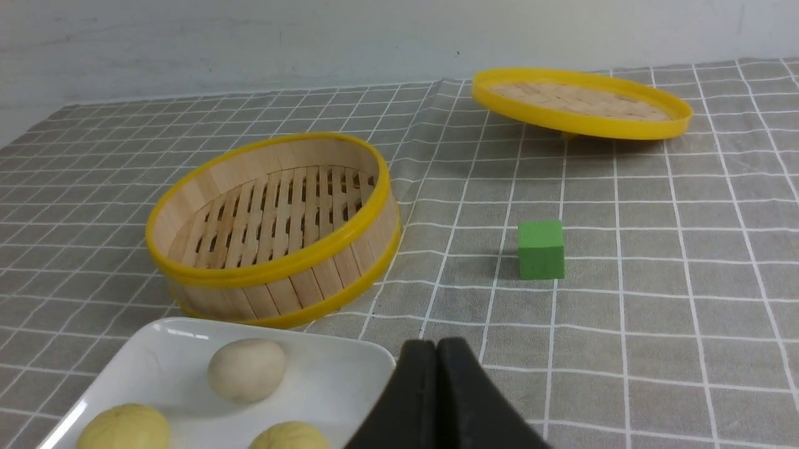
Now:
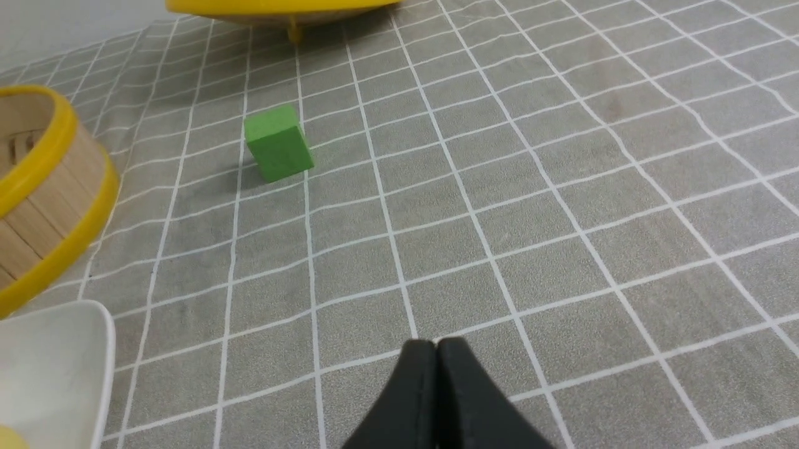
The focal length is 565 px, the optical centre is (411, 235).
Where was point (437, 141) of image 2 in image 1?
[686, 295]
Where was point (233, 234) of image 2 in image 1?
[487, 319]
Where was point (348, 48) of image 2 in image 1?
[615, 162]
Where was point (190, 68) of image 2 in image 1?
[469, 138]
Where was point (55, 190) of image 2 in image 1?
[367, 240]
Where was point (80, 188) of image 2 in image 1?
[380, 239]
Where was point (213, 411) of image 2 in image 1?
out of view
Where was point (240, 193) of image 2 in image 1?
[496, 281]
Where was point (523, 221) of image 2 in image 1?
[756, 414]
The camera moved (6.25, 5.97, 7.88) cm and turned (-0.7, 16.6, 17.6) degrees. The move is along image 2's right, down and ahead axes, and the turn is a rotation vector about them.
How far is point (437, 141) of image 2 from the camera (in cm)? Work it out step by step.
Same point in image 1: (686, 295)
Lens distortion: small
Corrected for the turn = (686, 295) rotated by (0.7, -16.6, -17.6) degrees = (510, 228)
Shift in y = 228 - 141 = 87 px
Pixels from centre = 228 - 235 = -7 px
Depth = (focal length * move down - pixels from centre * move ahead) / shift = (565 * 5.97 - (-7) * 7.88) / 87 = (3373.05 - (-55.16)) / 87 = 3428.21 / 87 = 39.4 cm
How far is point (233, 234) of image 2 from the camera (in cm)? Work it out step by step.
Same point in image 1: (487, 319)
Lens distortion: small
Corrected for the turn = (487, 319) rotated by (0.7, -16.6, -17.6) degrees = (346, 310)
Shift in x = 346 - 233 = 113 px
Pixels from centre = 346 - 411 = -65 px
Depth = (focal length * move right - pixels from centre * move ahead) / shift = (565 * 6.25 - (-65) * 7.88) / 113 = (3531.25 - (-512.2)) / 113 = 4043.45 / 113 = 35.8 cm
